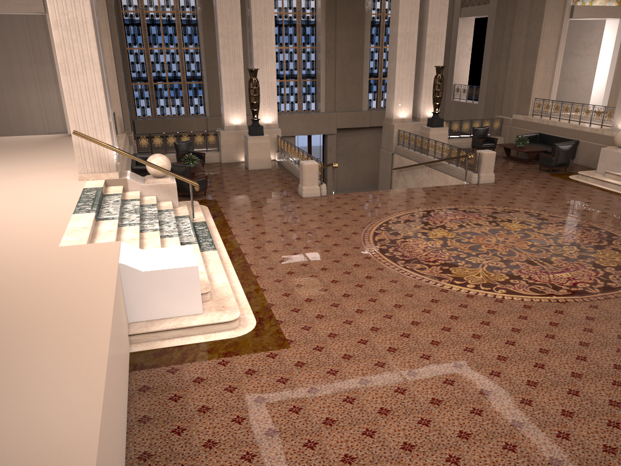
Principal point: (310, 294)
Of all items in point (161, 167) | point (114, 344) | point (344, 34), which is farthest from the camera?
point (344, 34)

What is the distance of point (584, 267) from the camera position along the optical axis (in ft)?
28.7

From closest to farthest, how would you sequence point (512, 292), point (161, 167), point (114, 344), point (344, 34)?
point (114, 344)
point (512, 292)
point (161, 167)
point (344, 34)

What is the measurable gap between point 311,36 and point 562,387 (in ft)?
71.6

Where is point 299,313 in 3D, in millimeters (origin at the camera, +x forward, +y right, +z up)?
(7256, -144, -258)

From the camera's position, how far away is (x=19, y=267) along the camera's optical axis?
6.23m

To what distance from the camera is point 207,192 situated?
534 inches

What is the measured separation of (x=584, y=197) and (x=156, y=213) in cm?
993

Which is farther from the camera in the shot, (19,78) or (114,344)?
(19,78)

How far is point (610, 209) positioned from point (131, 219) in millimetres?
10097

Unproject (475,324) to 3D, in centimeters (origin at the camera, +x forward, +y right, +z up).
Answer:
(694, 215, -39)

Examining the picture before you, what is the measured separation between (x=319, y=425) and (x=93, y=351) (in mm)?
2144

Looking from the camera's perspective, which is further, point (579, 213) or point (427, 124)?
point (427, 124)

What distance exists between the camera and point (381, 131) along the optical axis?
25.7 metres

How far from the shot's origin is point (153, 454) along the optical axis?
15.5ft

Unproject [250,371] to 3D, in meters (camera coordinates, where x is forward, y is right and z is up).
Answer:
(5.96, -0.67, -0.85)

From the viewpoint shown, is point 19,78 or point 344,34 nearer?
point 19,78

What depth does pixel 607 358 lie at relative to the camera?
6.15 m

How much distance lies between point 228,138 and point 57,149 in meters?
5.14

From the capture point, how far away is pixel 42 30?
20.7 m

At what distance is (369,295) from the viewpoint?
779 centimetres

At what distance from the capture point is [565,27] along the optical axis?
18.8 metres

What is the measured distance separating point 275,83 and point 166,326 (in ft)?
40.7
